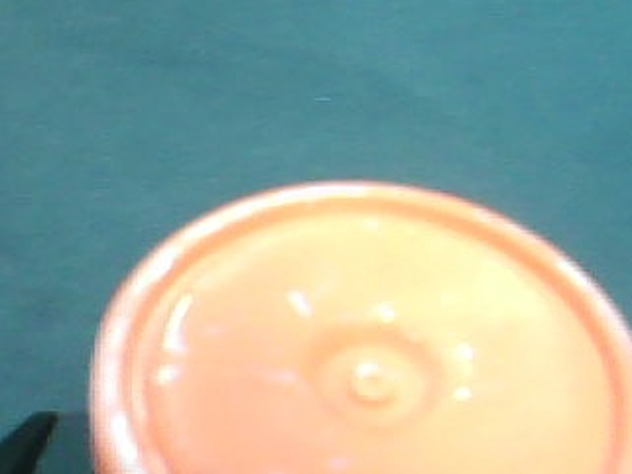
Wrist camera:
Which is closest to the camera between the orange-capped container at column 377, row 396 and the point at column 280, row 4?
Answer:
Should be the orange-capped container at column 377, row 396.
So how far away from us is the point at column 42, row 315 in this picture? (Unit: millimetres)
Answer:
It's about 472 mm away.
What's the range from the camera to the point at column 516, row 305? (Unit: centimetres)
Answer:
Close to 9.2 cm.
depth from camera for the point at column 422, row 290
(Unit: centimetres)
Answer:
It's about 9.3 cm away.
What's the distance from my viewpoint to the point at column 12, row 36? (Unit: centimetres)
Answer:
It's about 59.2 cm away.
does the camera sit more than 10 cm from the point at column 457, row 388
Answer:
no
